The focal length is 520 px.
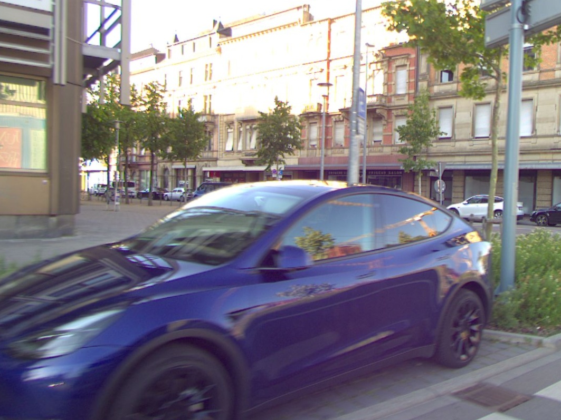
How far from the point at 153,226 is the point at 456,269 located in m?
2.60

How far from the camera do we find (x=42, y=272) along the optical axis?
3.57m

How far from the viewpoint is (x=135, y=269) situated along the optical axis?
329 cm

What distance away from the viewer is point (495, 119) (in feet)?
109

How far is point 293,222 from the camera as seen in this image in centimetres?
350

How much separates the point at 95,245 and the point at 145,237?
1.17 feet

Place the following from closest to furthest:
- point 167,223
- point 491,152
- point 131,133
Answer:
1. point 167,223
2. point 491,152
3. point 131,133

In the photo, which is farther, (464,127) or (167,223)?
(464,127)

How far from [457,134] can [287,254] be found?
1361 inches

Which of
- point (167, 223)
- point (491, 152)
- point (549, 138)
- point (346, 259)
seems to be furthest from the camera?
point (491, 152)

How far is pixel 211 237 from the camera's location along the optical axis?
487cm

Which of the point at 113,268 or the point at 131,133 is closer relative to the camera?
the point at 113,268

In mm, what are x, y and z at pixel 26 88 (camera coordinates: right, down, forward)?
(-5670, -2638, 12454)

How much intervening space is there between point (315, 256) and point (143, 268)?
106 cm

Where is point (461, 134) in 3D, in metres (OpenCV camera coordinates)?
(12.44, -5.01, 34.92)

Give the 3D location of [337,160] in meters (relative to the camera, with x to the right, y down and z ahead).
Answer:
(4.73, -3.90, 42.87)

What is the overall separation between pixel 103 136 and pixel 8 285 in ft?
112

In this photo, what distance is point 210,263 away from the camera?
3323mm

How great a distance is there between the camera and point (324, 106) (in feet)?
144

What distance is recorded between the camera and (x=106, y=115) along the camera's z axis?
3764cm

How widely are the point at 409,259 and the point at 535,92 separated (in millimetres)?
33032

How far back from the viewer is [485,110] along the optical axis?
3379 cm

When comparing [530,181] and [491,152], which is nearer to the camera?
[530,181]
